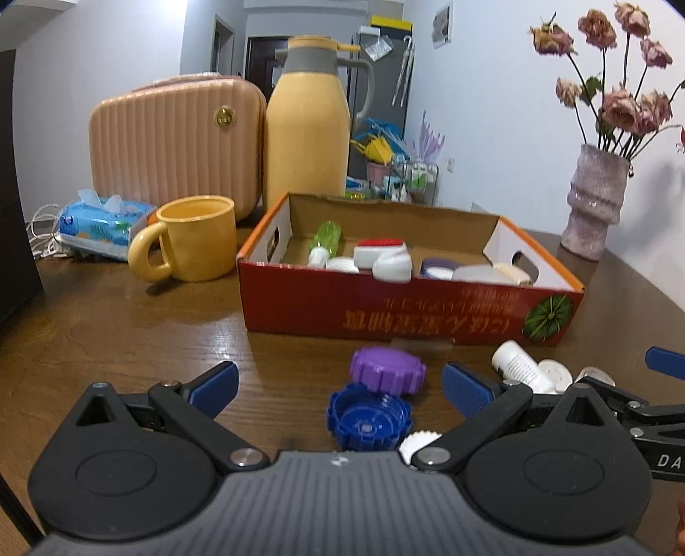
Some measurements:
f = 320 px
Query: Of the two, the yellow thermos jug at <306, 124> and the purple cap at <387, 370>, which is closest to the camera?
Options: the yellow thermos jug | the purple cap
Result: the purple cap
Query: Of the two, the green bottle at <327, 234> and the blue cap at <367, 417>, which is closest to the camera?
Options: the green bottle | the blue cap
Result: the blue cap
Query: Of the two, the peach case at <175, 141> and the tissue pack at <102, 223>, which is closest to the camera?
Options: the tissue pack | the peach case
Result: the tissue pack
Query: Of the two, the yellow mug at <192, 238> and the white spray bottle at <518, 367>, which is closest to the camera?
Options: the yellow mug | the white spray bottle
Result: the white spray bottle
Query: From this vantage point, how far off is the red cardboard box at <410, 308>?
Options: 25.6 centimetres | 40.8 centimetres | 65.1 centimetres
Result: 25.6 centimetres
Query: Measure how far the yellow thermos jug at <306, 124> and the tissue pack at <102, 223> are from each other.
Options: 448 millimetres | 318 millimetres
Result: 318 millimetres
